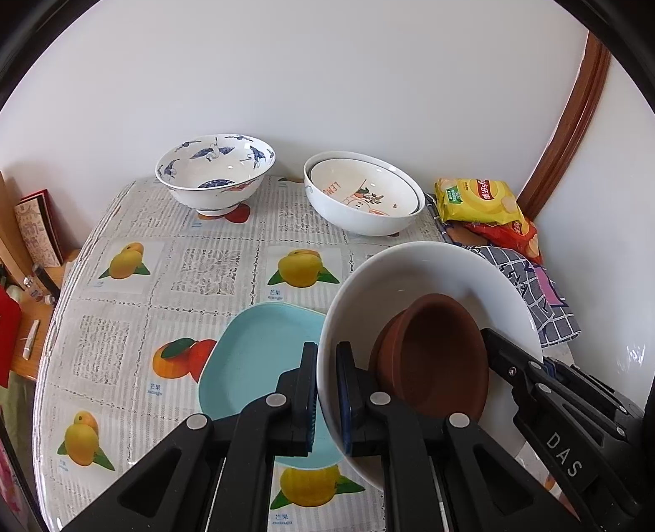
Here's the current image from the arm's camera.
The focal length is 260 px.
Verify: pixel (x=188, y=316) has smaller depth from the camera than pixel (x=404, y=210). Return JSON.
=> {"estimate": true}
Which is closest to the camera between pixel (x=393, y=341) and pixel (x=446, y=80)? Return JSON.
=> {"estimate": "pixel (x=393, y=341)"}
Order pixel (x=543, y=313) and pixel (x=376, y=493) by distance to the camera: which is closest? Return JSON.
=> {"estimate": "pixel (x=376, y=493)"}
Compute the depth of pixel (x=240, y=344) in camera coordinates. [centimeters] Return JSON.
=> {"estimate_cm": 22.4}
